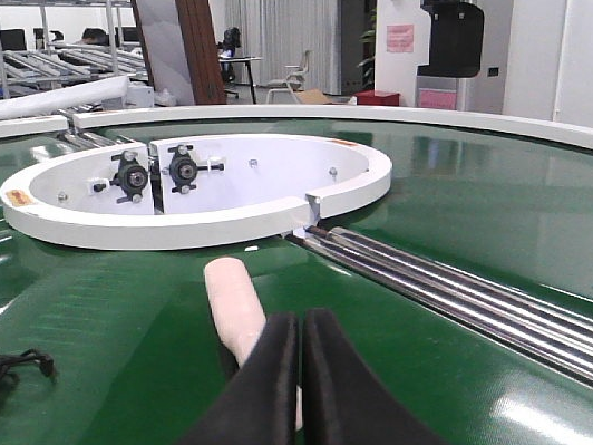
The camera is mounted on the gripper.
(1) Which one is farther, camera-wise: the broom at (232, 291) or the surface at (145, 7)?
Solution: The surface at (145, 7)
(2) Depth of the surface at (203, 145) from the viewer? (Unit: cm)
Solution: 120.1 cm
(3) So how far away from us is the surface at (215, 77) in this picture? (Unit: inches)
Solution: 83.9 in
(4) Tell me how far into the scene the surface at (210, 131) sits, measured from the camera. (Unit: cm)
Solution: 153.2 cm
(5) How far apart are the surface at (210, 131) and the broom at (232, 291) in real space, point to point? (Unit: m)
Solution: 1.139 m
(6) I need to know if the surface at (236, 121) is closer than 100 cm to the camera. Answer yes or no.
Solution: No
